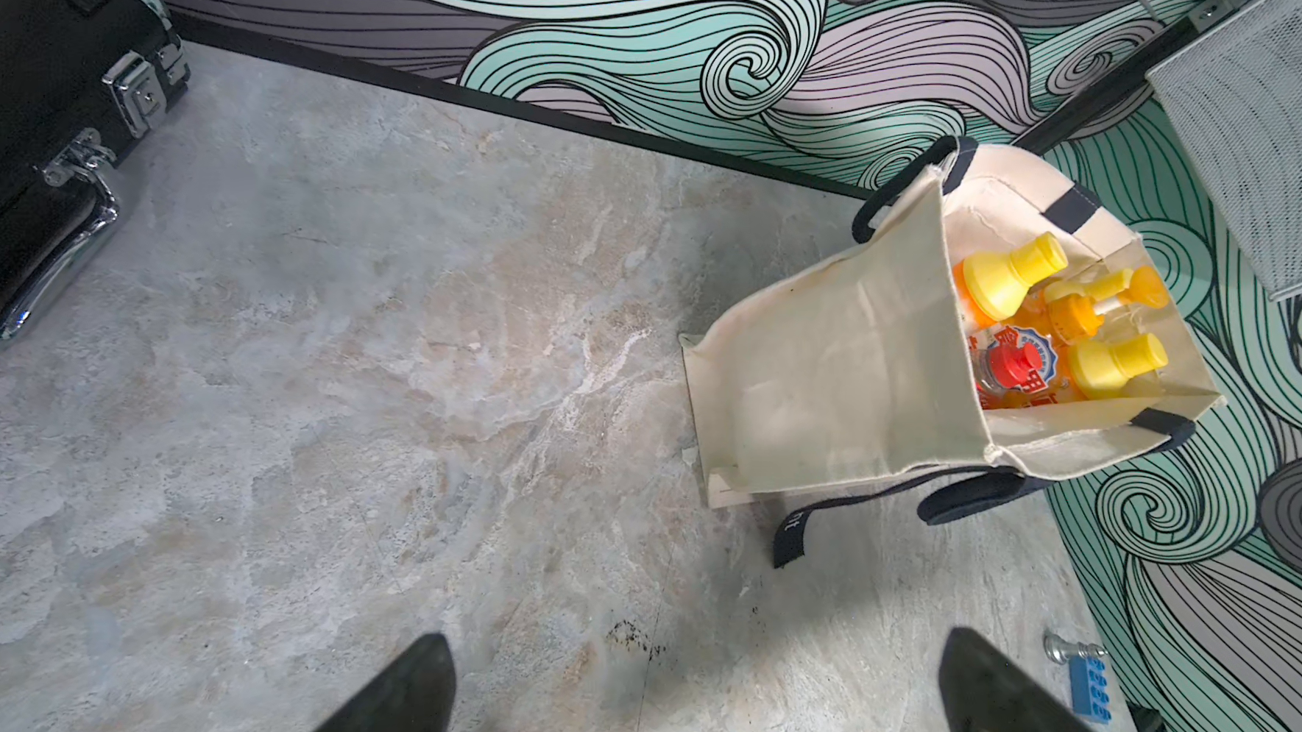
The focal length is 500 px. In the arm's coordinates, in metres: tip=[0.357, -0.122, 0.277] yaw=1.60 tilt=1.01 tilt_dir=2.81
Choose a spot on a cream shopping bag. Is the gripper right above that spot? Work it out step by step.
Cream shopping bag: pixel (840, 374)
Spot straight below the gripper: (482, 629)
Error right in the picture ≈ 0.160 m
Error up in the picture ≈ 0.132 m
Picture right, in the arm's axes = (cos(yaw), sin(yaw)) = (cos(1.60), sin(1.60)) = (-0.029, 1.000)
Picture up, in the arm's axes = (-sin(yaw), cos(yaw)) = (-1.000, -0.029)
Move = error right * picture right + error up * picture up = 0.160 * (-0.029, 1.000) + 0.132 * (-1.000, -0.029) = (-0.137, 0.156) m
Goal = tip + move = (0.357, -0.122) + (-0.137, 0.156) = (0.220, 0.034) m
Length of the move = sqrt((-0.137)^2 + 0.156^2) = 0.208 m
Lined up (within 0.02 m)? 0.208 >= 0.02, so no
